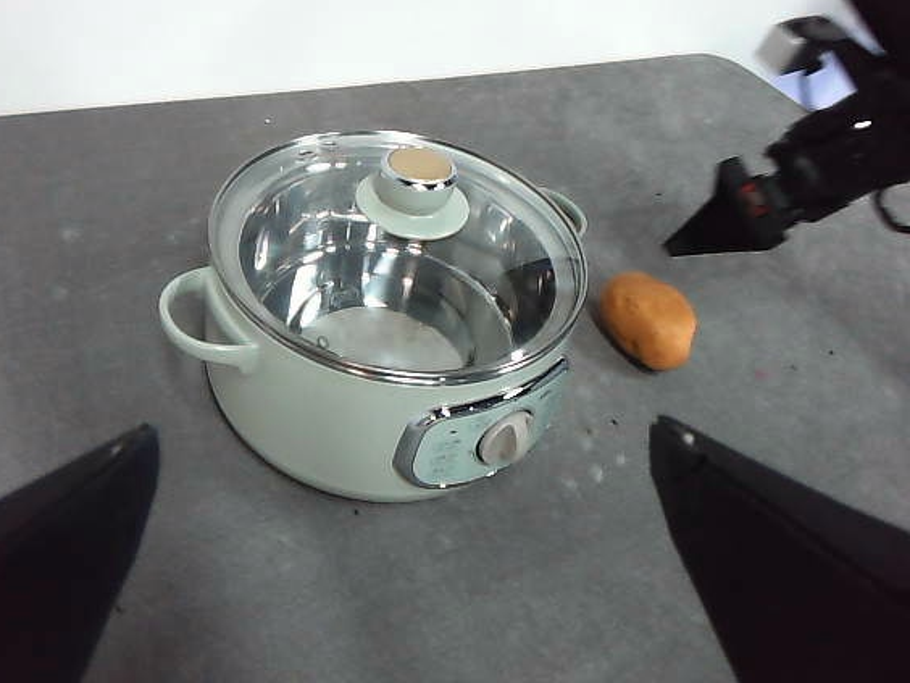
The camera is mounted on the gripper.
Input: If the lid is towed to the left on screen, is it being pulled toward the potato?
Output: No
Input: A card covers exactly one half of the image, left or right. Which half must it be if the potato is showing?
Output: Left
